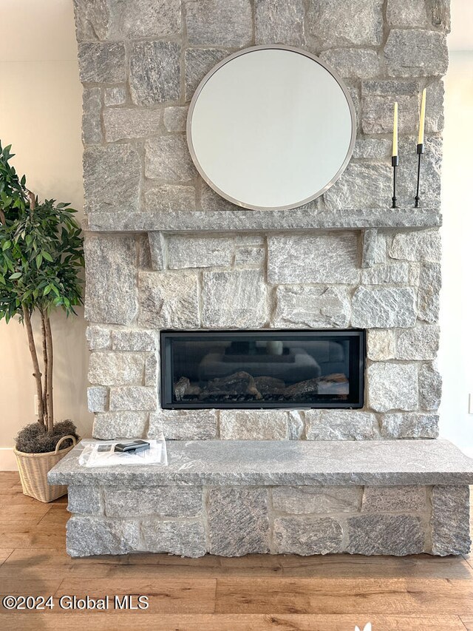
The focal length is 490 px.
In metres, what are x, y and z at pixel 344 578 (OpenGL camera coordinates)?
(0.42, -1.02, -1.92)

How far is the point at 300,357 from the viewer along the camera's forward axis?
2486 millimetres

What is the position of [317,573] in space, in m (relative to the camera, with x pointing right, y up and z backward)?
(0.32, -1.02, -1.95)

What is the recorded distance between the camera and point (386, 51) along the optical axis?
2.23 m

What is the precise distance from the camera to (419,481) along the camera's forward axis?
1986 millimetres

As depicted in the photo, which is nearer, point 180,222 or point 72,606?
point 72,606

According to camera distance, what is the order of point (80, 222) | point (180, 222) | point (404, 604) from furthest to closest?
point (80, 222)
point (180, 222)
point (404, 604)

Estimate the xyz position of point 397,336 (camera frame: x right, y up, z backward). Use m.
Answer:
(0.77, -0.10, -2.36)

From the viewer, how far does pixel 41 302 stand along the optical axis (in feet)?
8.67

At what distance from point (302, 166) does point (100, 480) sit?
5.30 feet

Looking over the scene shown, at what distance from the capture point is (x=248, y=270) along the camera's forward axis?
2340 mm

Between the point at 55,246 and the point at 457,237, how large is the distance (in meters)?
2.28

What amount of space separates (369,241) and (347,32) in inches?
37.2

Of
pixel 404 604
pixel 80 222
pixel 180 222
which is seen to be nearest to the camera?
pixel 404 604

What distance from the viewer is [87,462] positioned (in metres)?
2.11

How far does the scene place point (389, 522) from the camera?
205cm

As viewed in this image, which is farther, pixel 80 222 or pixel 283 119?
pixel 80 222

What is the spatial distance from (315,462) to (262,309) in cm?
73

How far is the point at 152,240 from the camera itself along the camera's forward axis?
7.32 ft

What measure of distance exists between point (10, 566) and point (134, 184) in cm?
171

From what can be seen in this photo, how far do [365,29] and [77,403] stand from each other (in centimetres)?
250

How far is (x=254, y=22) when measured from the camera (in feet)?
7.34
